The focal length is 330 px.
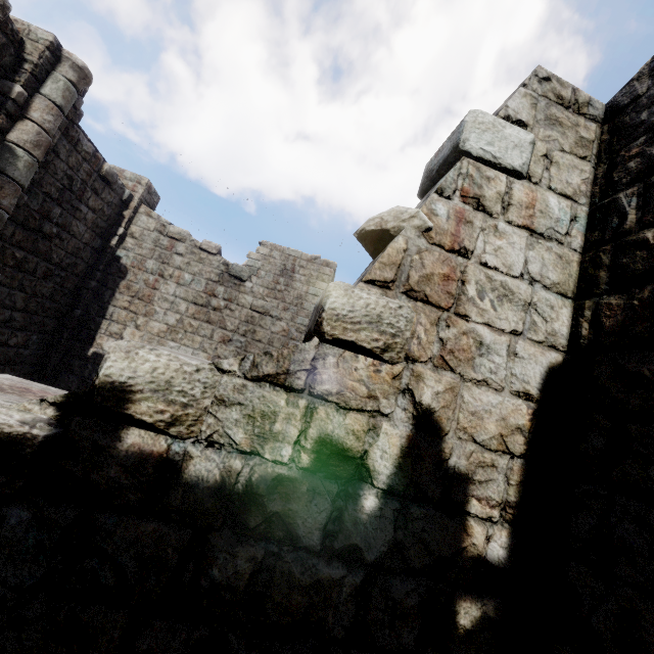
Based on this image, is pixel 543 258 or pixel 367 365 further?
pixel 543 258

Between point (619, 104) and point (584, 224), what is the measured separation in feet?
4.11

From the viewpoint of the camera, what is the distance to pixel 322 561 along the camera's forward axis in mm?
2107

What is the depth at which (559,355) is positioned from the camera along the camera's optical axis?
2.72 metres

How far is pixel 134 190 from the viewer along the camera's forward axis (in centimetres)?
1120

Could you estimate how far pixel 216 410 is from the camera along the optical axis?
212 cm

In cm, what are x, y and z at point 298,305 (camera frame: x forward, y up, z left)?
(1662, 112, 143)

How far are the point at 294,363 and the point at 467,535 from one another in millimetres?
1742

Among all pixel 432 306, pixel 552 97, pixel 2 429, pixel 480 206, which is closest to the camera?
pixel 2 429

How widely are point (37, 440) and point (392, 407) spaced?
2.18m

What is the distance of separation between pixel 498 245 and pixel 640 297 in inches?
39.9

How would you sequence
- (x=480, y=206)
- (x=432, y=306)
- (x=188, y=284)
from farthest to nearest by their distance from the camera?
(x=188, y=284) > (x=480, y=206) > (x=432, y=306)

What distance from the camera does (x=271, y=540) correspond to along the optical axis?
206 cm

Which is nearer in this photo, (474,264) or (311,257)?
(474,264)

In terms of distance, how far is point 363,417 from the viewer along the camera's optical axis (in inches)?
90.9

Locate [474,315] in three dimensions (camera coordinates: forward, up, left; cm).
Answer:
(262, 9, -118)

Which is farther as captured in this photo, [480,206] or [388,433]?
[480,206]

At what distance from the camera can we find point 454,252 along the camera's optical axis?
2.67m

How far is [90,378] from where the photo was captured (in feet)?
33.4

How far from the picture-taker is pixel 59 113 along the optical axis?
22.6 ft

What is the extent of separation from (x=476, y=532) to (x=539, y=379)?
1269mm

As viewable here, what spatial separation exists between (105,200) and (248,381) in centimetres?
1093

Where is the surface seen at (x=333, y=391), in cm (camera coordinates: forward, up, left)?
(229, -46, -5)
